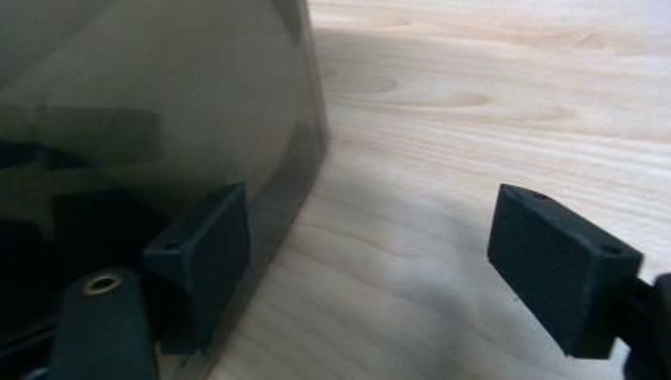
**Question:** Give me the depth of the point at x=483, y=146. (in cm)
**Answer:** 16 cm

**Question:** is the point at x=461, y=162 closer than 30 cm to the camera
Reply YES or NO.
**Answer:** YES

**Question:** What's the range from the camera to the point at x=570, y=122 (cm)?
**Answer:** 15 cm

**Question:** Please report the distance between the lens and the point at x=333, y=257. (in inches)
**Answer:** 5 in

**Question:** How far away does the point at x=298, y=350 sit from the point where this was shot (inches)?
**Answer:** 5 in

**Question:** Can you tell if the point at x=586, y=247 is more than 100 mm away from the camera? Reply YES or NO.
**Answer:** NO

